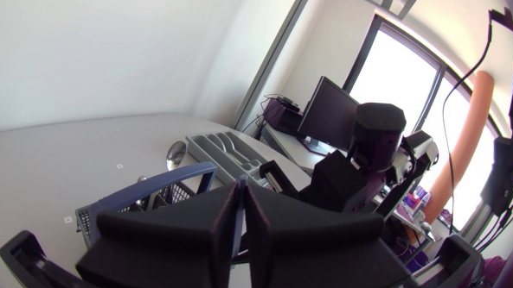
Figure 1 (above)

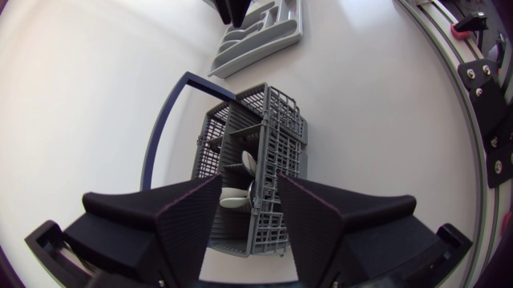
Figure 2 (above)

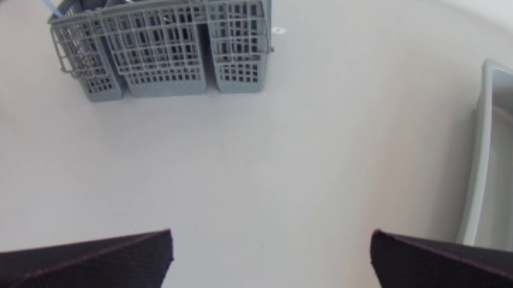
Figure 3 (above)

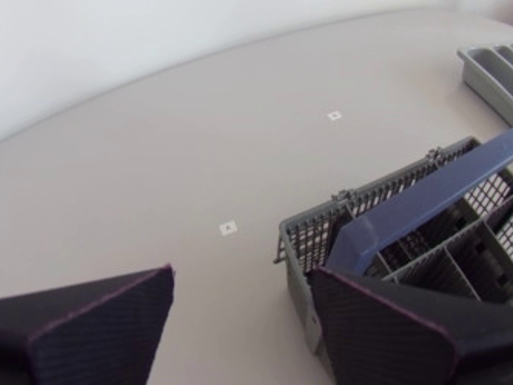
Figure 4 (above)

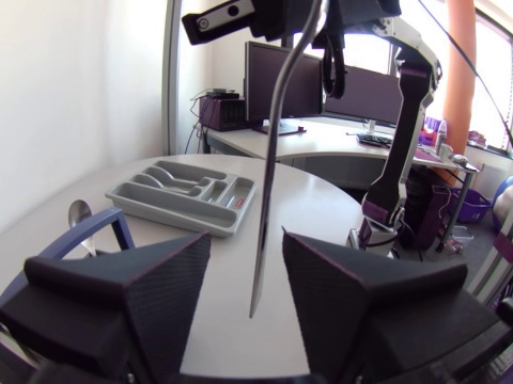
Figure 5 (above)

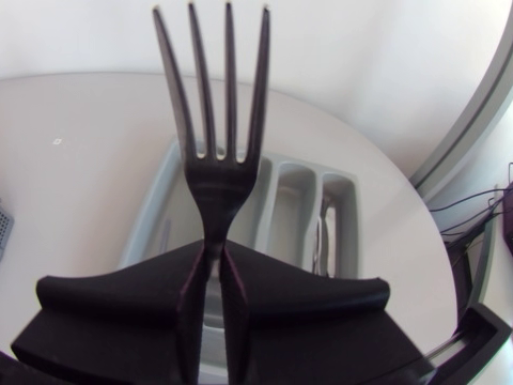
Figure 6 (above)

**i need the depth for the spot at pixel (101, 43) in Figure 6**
About 0.438 m.

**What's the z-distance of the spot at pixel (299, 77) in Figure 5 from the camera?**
About 1.436 m.

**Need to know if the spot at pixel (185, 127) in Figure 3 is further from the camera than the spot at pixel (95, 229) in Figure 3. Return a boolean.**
True

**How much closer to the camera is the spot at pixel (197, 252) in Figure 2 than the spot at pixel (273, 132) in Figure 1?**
1.401 m.

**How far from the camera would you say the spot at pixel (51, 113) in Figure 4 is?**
About 0.585 m.

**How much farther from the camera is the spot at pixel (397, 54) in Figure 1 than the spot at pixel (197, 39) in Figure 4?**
1.304 m.

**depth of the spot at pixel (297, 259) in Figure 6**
About 0.311 m.

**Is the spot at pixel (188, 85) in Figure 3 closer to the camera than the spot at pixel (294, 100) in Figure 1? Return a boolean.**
True

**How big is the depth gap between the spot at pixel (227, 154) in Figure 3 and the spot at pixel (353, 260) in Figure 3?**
About 0.066 m.

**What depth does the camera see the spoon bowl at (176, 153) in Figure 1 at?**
About 0.355 m.

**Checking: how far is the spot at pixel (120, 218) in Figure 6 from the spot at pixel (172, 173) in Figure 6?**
About 0.102 m.

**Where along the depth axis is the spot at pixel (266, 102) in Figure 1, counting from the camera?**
About 1.728 m.

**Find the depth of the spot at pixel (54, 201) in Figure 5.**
About 0.568 m.

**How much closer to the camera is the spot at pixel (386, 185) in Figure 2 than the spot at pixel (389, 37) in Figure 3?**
0.233 m.

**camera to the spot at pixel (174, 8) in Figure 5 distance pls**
About 0.737 m.

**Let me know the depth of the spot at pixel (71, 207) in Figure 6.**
About 0.295 m.

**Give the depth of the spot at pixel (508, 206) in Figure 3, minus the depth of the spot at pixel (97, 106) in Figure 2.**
-0.290 m.

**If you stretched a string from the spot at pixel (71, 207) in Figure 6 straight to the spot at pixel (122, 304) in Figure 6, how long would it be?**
About 0.365 m.

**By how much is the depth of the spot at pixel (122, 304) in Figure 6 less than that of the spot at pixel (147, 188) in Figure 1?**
0.151 m.

